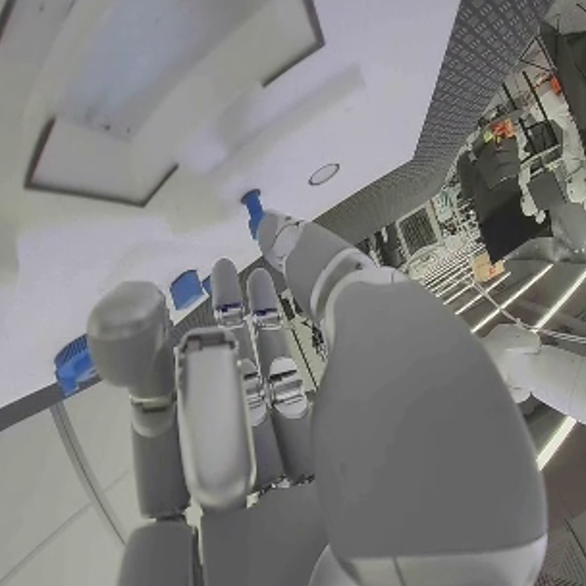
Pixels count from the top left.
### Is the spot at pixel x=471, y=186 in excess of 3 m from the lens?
No.

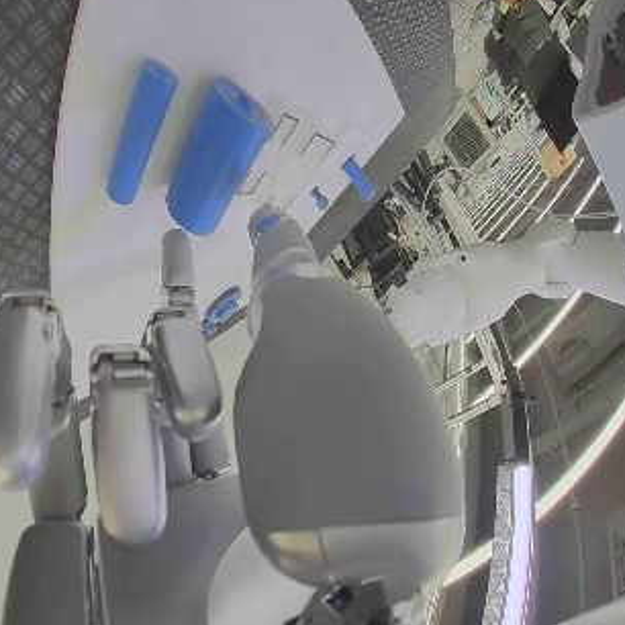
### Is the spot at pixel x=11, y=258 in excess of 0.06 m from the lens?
Yes.

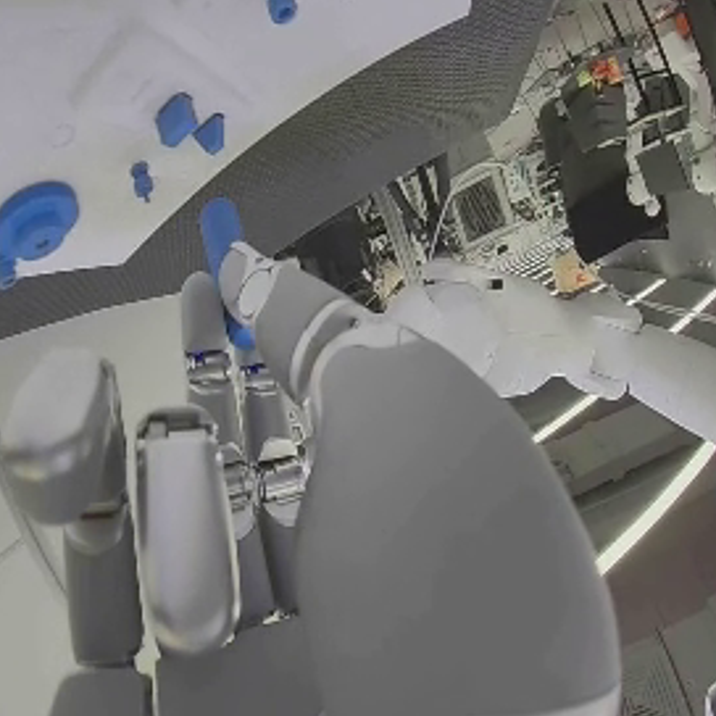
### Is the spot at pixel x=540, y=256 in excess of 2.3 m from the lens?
Yes.

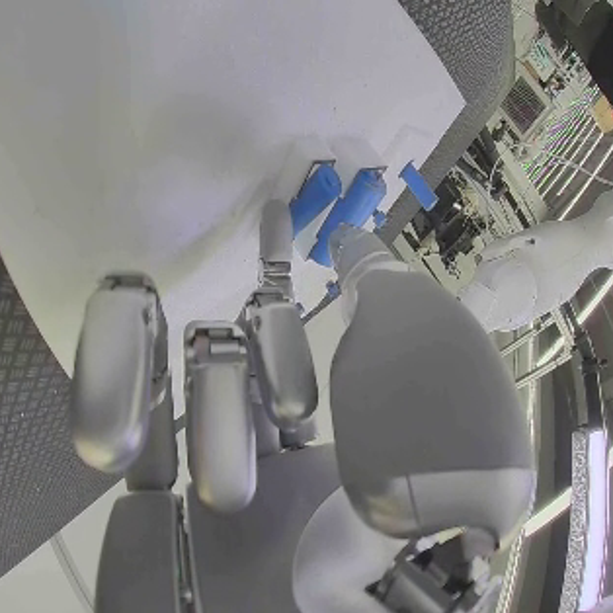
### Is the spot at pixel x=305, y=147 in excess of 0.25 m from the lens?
No.

